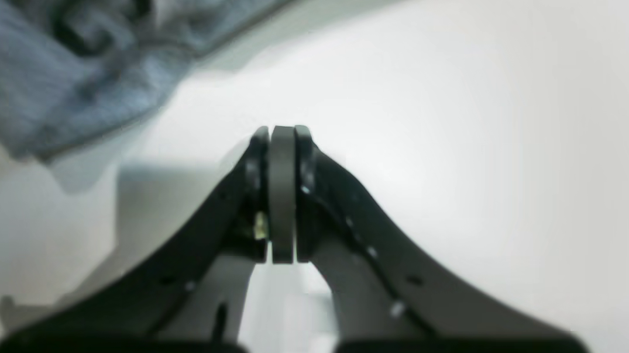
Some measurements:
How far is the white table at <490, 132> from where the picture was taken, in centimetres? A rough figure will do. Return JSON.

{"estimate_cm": 14}

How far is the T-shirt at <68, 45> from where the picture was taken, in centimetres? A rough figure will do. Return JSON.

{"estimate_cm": 12}

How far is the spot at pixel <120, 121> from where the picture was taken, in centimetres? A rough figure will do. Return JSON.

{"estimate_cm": 14}

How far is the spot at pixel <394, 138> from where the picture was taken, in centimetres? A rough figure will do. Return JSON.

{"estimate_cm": 14}

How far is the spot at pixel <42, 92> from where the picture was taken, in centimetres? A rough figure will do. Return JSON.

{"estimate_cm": 12}

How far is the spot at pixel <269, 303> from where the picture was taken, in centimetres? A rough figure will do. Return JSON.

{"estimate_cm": 14}

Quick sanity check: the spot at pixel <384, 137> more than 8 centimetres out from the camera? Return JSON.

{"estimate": true}

